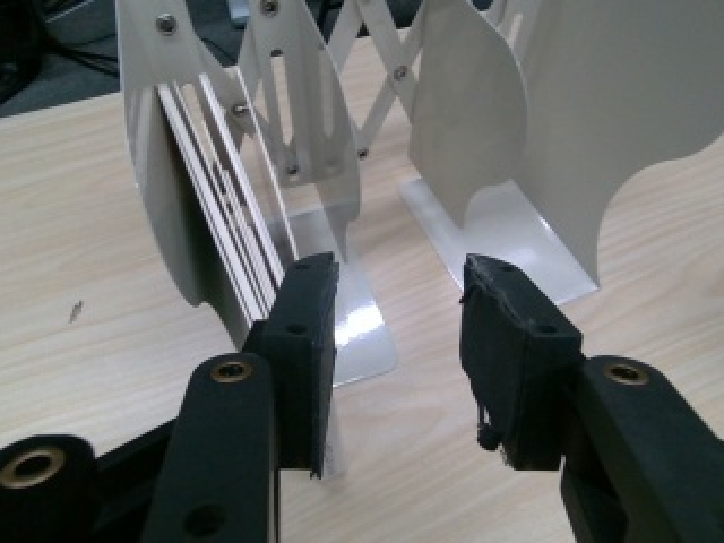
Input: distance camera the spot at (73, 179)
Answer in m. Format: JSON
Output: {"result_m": 0.374}
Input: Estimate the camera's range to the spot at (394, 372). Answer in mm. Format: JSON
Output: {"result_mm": 291}
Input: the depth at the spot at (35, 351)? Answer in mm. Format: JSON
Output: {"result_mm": 294}
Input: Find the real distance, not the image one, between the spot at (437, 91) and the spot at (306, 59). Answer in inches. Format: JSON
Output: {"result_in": 3.2}
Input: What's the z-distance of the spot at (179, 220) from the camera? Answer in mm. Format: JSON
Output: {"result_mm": 191}
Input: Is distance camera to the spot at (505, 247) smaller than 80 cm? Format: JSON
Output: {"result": true}
